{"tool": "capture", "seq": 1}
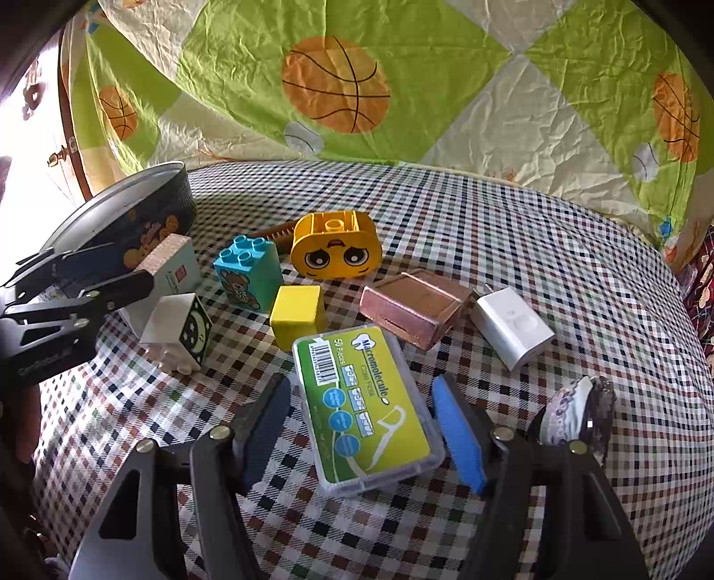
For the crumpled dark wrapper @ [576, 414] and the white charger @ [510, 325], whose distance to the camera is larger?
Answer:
The white charger
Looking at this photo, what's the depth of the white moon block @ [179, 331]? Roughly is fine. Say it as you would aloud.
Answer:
Thirteen centimetres
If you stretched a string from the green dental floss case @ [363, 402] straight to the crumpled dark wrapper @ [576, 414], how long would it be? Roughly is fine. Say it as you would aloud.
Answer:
Ten centimetres
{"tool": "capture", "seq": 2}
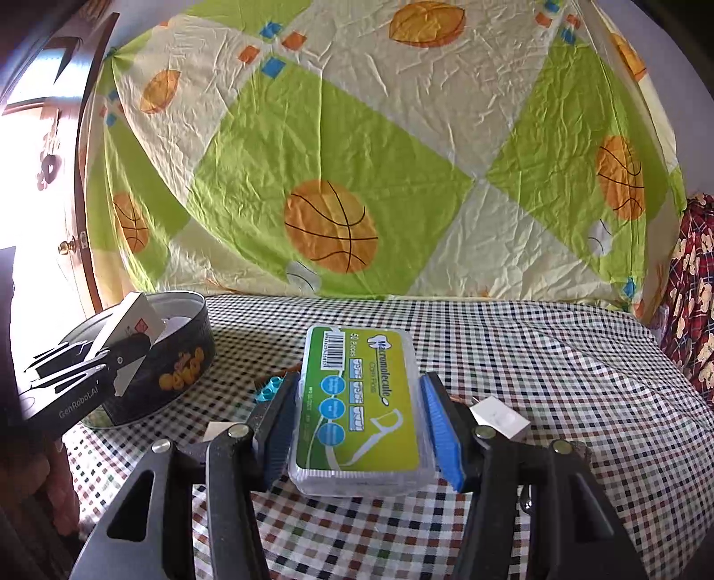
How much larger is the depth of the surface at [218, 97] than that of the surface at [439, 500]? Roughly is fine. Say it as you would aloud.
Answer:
Twenty centimetres
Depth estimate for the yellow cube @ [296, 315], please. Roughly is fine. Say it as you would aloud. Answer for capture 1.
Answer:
Fourteen centimetres
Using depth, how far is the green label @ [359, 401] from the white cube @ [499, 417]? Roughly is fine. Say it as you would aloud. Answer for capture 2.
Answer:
Fifteen centimetres
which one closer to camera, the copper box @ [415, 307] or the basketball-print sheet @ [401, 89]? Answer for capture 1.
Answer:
The copper box
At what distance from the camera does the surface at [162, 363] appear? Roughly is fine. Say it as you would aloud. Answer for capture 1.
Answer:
Thirteen centimetres
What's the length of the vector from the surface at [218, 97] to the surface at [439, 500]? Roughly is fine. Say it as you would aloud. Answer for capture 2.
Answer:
Sixty-three centimetres
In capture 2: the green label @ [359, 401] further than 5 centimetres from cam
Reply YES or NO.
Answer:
YES
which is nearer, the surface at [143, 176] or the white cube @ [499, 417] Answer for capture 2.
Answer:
The white cube @ [499, 417]
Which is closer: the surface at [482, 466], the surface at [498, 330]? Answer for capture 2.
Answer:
The surface at [482, 466]
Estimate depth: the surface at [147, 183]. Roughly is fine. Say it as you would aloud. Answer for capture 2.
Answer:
Forty-four centimetres
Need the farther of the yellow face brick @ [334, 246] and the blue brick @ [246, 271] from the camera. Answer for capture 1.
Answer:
The yellow face brick
